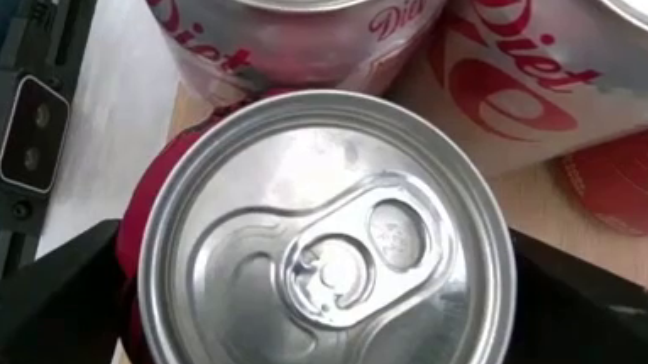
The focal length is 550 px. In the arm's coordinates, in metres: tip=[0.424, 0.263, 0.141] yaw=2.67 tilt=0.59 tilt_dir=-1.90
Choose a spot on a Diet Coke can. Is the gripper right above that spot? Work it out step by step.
Diet Coke can: pixel (315, 256)
Where the gripper would land: (304, 257)
Gap right in the picture ≈ 0.002 m
Gap up in the picture ≈ -0.001 m
Picture right, in the arm's axes = (cos(yaw), sin(yaw)) = (cos(2.67), sin(2.67)) = (-0.891, 0.454)
Picture up, in the arm's axes = (-sin(yaw), cos(yaw)) = (-0.454, -0.891)
Move = gap right * picture right + gap up * picture up = 0.002 * (-0.891, 0.454) + (-0.001) * (-0.454, -0.891) = (-0.001, 0.002) m
Goal = tip + move = (0.424, 0.263) + (-0.001, 0.002) = (0.423, 0.265) m
Distance to move = sqrt((-0.001)^2 + 0.002^2) = 0.002 m
Lined up (within 0.02 m)? 0.002 < 0.02, so yes
